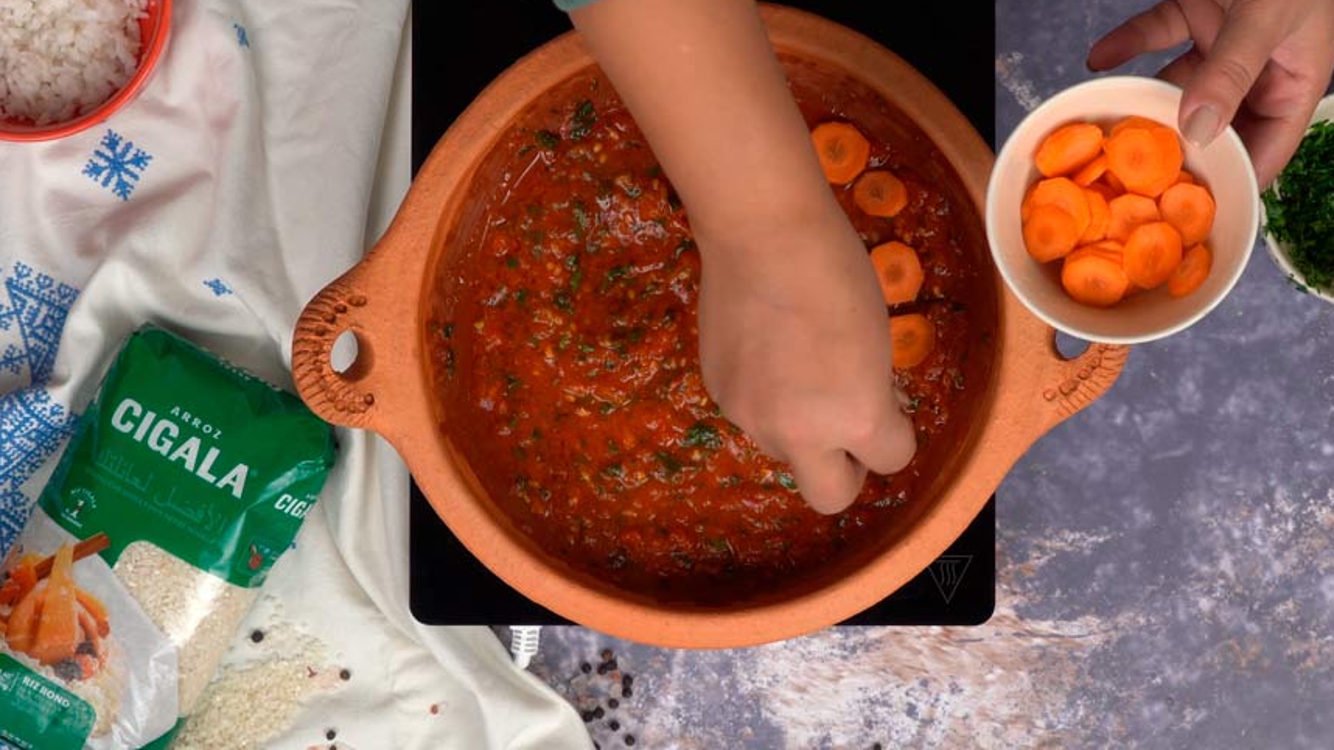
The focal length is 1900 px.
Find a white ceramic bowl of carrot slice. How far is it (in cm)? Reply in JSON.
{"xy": [1120, 215], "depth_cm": 80.3}
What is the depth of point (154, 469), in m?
0.96
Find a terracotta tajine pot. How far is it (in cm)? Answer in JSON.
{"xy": [586, 598], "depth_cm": 85.1}
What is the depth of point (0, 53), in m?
0.98
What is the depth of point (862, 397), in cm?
73.1
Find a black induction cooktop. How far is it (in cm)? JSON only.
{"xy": [515, 27], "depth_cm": 94.0}
